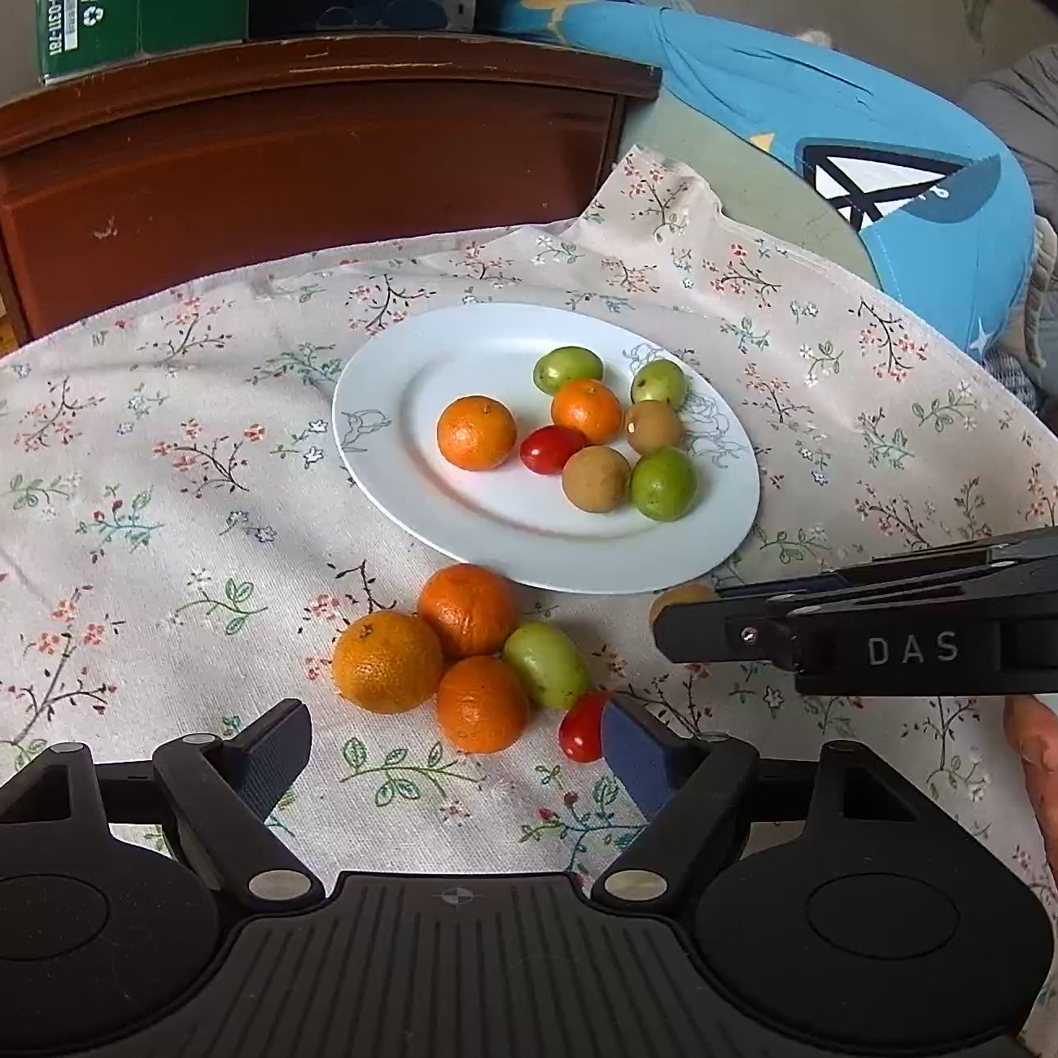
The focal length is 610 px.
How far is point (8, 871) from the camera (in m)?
0.05
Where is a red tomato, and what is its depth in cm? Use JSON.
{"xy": [550, 446], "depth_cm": 24.8}
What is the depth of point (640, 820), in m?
0.17
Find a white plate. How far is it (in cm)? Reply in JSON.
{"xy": [509, 519], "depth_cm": 24.0}
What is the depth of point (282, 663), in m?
0.20
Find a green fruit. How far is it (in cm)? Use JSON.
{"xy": [546, 659], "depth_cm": 18.8}
